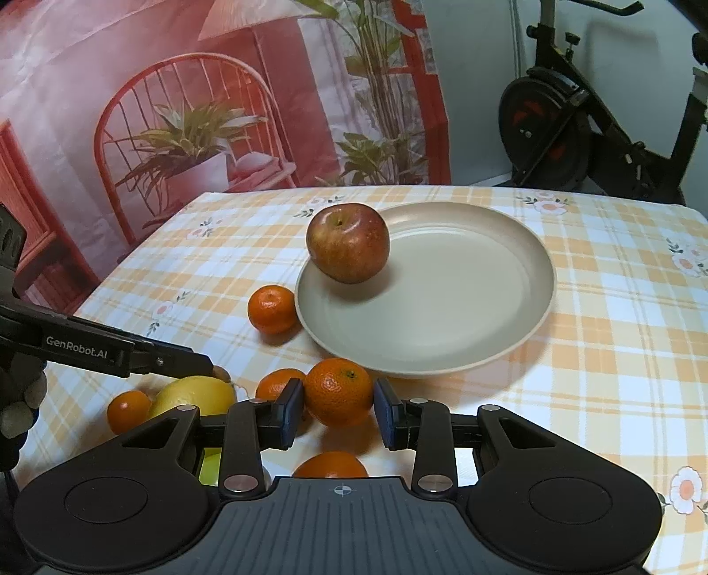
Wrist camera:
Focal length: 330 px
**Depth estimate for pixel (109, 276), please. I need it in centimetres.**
46.3

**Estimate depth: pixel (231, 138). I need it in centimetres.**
61.9

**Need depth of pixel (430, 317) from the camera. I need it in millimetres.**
229

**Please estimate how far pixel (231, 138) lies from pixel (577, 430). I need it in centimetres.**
74.5

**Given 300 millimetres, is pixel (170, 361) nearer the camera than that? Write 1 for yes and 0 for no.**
1

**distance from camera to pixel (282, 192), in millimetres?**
497

